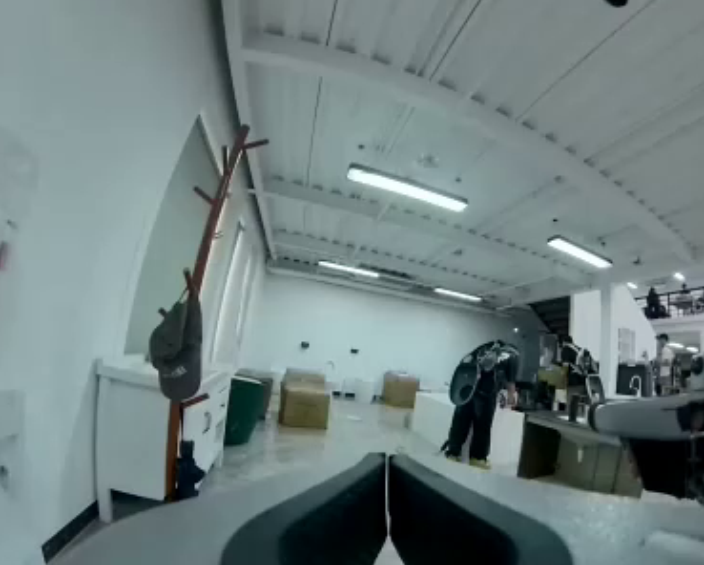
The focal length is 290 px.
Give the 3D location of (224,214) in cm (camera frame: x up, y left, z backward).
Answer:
(80.8, 150.3, -328.5)

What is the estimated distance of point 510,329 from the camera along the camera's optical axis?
5172 mm

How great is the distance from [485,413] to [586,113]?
2.783 m

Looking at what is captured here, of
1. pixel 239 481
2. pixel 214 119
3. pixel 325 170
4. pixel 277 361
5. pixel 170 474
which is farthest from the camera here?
pixel 277 361

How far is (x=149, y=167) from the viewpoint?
4.401 ft

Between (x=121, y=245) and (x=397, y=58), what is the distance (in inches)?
77.90

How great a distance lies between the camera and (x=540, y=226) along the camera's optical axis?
3261 mm

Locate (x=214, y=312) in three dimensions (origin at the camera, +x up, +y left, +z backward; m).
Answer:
(-0.322, 1.607, -3.228)

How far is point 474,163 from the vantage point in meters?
2.547

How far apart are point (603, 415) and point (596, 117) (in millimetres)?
2591

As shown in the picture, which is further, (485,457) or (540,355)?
(540,355)

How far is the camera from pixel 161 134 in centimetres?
136.1

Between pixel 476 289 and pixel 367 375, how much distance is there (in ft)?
8.394

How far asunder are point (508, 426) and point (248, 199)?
169.26 inches

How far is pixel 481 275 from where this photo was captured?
5.189 meters

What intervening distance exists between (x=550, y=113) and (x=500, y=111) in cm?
38.6

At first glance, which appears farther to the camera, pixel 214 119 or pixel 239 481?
pixel 214 119

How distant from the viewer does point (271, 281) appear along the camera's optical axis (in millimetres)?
4997

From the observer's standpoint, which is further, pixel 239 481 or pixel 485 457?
pixel 485 457

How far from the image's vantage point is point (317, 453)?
2.567m

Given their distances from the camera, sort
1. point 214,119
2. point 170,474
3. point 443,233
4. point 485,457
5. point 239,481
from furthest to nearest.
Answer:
point 443,233 → point 485,457 → point 214,119 → point 239,481 → point 170,474

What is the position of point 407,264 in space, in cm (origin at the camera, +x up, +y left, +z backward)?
(33.2, -97.4, -503.3)

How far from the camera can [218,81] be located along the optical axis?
6.013ft
